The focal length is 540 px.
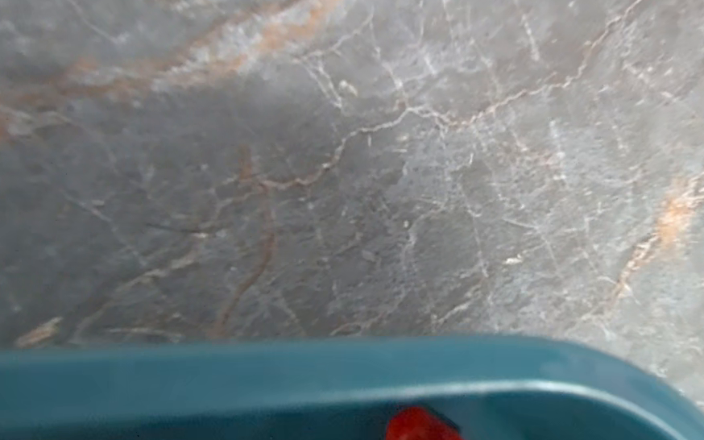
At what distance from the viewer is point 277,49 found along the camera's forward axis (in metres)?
0.124

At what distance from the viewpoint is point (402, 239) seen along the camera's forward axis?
125mm

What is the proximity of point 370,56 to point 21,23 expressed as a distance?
0.066 m

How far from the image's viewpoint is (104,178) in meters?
0.116

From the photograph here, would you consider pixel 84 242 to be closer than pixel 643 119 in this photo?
Yes

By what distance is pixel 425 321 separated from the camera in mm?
124

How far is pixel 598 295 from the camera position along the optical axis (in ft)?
0.434

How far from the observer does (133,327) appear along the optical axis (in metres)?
0.115

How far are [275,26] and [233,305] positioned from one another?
57mm

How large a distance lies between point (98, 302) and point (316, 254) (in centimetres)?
4.0

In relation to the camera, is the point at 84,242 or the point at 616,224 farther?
the point at 616,224

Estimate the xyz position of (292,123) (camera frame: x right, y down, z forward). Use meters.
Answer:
(-0.011, -0.020, 0.123)

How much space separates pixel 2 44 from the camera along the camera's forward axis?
116 millimetres

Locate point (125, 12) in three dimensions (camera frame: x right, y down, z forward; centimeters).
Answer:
(-4.3, -3.9, 12.0)

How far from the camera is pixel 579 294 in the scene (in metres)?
0.131

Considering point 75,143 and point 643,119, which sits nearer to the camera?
point 75,143

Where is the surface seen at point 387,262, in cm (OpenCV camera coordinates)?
(0.9, 0.9, 12.4)

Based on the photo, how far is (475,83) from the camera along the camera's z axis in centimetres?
13.2

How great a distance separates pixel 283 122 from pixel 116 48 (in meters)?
0.033

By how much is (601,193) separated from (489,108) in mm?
38
